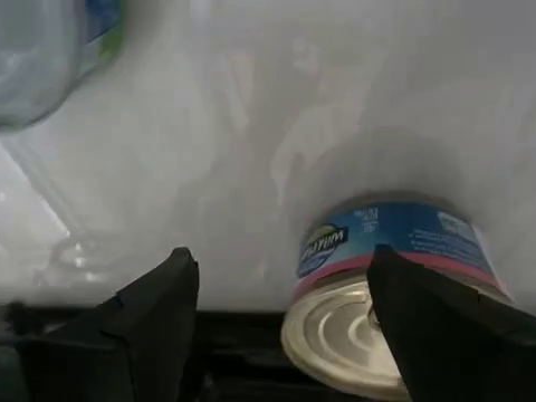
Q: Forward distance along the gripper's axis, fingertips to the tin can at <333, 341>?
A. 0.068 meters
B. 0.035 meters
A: B. 0.035 meters
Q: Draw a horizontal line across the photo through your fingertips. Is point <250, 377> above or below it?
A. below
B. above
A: A. below
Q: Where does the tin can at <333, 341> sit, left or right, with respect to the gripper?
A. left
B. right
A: B. right
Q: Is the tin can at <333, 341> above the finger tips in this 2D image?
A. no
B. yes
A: A. no
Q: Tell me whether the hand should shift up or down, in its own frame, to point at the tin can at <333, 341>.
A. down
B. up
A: A. down
